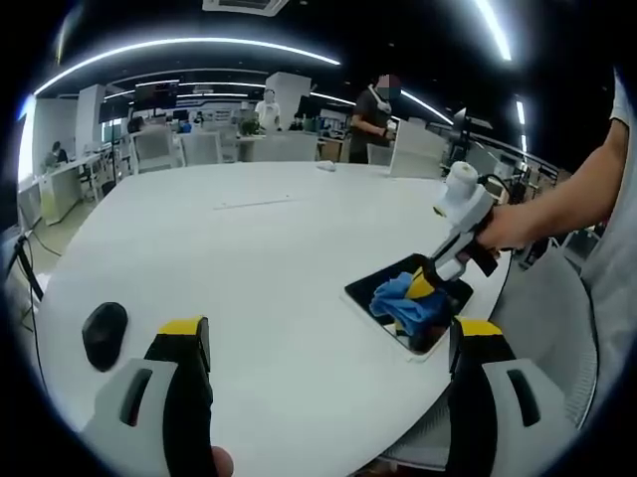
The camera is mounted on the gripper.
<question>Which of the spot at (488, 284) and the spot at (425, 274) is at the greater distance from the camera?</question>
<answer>The spot at (488, 284)</answer>
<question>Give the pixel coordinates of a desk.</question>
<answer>(250, 249)</answer>
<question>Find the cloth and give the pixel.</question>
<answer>(405, 303)</answer>
